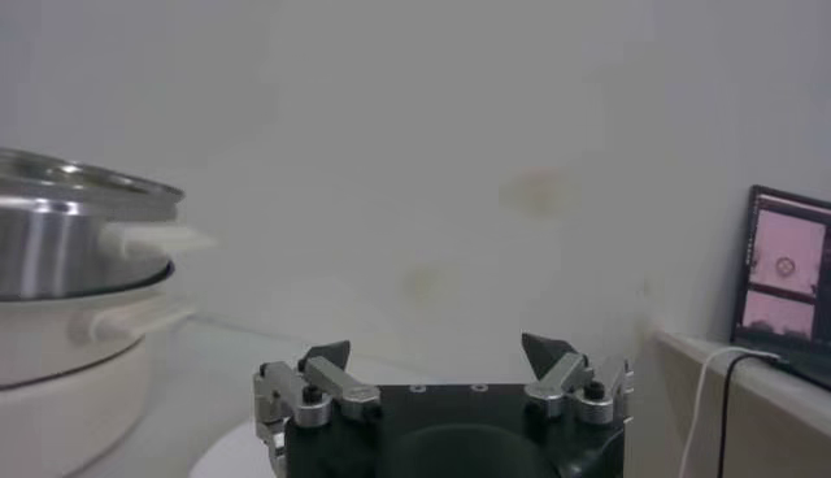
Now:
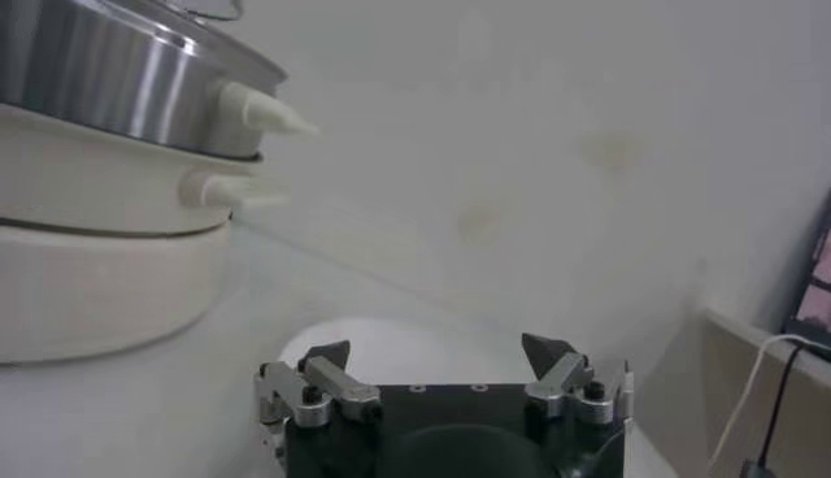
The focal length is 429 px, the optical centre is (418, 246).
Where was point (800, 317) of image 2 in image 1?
[746, 323]
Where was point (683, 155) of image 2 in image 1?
[604, 186]
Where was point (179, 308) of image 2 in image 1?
[94, 435]
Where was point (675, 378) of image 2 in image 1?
[644, 402]
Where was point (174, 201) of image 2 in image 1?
[66, 343]
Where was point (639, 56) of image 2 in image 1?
[543, 103]
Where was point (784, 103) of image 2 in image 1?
[686, 125]
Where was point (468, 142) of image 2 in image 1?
[398, 206]
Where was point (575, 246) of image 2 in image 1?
[519, 288]
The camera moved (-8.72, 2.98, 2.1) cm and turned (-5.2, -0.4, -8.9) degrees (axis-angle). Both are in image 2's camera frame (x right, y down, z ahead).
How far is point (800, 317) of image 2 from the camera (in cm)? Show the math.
Same point in image 1: (746, 323)
Lens distortion: small
Without the rotation = (746, 323) rotated by (5.2, 0.4, 8.9) degrees = (732, 333)
Disparity in x = 732 - 800 = -68 px
Pixels from centre = 732 - 418 = 314 px
Depth = (focal length * move right - pixels from centre * move ahead) / disparity = (429 * (-8.72) - 314 * 2.1) / (-68) = (-3740.88 - 659.4) / (-68) = -4400.28 / (-68) = 64.7 cm
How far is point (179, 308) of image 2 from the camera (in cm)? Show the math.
Same point in image 1: (94, 435)
Lens distortion: small
Without the rotation = (94, 435) rotated by (5.2, 0.4, 8.9) degrees = (87, 340)
Disparity in x = 87 - 179 = -92 px
Pixels from centre = 87 - 418 = -331 px
Depth = (focal length * move right - pixels from centre * move ahead) / disparity = (429 * (-8.72) - (-331) * 2.1) / (-92) = (-3740.88 - (-695.1)) / (-92) = -3045.78 / (-92) = 33.1 cm
